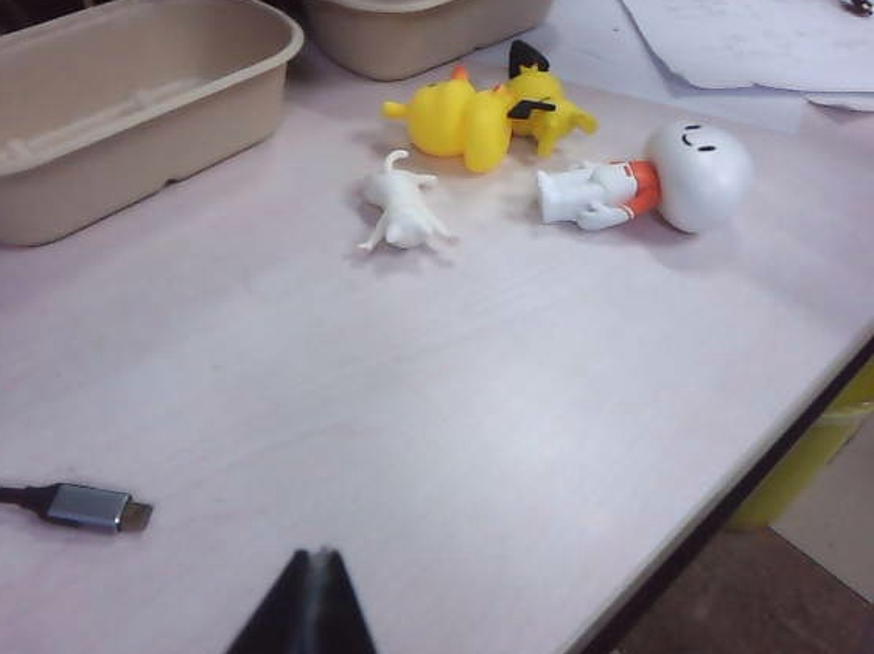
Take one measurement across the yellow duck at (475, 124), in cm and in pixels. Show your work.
Real span ≈ 5.0 cm
Opposite edges: (413, 95), (509, 140)
Apparent span = √((509 - 413)² + (140 - 95)²) = 106 px
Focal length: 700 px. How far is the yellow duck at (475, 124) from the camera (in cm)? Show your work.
Distance from the camera = focal length · real span / apparent span = 700 · 5.0 / 106 = 33.0 cm
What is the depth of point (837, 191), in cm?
32.6
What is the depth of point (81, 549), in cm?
20.1
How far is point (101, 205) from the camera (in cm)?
30.1
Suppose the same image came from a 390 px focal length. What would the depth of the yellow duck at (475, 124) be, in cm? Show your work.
Distance from the camera = focal length · real span / apparent span = 390 · 5.0 / 106 = 18.4 cm
